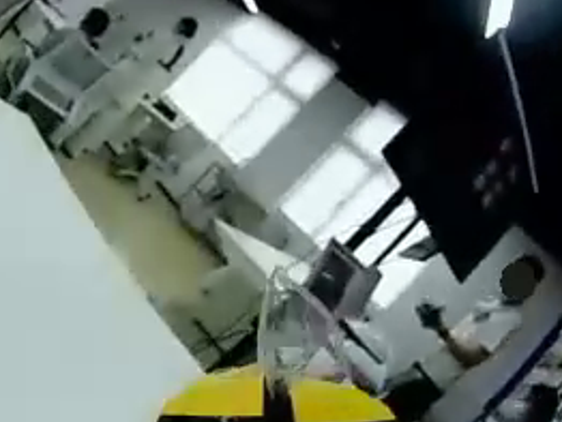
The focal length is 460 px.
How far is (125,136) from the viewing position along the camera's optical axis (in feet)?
15.347

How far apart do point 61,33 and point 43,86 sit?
14.58 inches

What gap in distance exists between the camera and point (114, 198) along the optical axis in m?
3.893

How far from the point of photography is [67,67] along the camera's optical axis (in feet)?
8.633

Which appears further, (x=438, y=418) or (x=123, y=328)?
(x=438, y=418)

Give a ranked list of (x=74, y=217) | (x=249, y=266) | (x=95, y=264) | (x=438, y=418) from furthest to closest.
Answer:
(x=438, y=418)
(x=249, y=266)
(x=74, y=217)
(x=95, y=264)

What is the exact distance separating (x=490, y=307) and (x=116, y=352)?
2.247m

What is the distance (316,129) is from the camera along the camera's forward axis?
17.096 ft

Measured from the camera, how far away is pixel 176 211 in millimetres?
5161

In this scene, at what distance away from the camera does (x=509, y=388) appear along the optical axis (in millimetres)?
3750

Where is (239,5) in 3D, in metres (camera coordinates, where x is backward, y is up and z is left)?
(-5.710, 2.779, 0.568)

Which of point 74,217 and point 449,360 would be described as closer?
point 74,217

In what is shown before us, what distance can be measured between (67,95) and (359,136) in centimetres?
333.1

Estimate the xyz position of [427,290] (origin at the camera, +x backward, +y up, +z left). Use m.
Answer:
(-4.414, -0.826, -1.482)

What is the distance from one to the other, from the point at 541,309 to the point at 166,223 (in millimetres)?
4005

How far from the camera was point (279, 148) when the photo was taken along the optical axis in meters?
5.208

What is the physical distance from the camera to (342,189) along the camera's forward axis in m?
5.014

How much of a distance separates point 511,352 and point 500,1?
11.362ft

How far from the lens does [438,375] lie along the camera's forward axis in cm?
229.5

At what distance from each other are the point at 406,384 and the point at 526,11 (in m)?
2.347

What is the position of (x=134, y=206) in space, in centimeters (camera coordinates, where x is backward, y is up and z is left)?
(-418.6, 2.3, 139.6)

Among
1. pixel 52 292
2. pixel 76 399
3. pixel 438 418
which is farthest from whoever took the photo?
pixel 438 418

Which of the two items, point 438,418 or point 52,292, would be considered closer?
point 52,292
